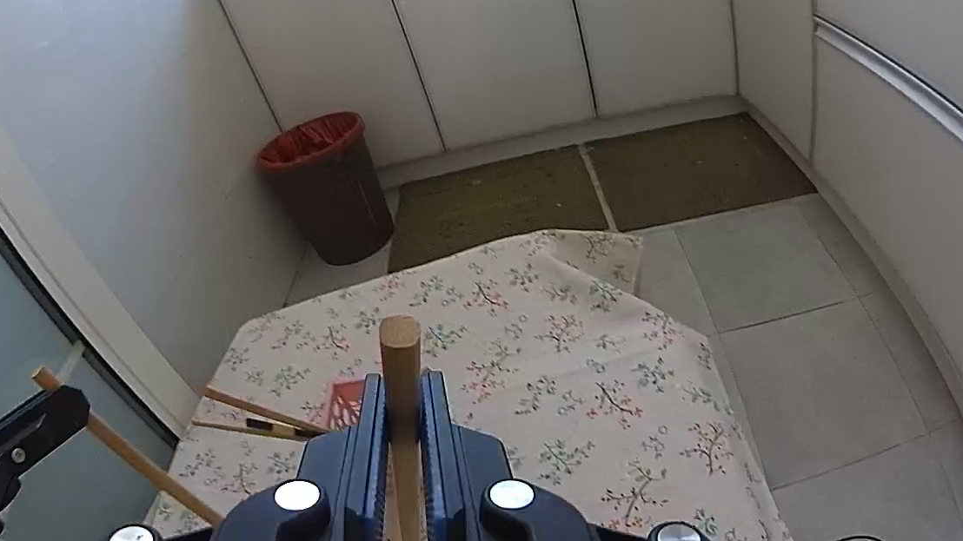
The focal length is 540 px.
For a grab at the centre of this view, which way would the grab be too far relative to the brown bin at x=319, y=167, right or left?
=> right
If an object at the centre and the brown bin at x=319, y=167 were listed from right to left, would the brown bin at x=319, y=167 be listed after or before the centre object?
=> after
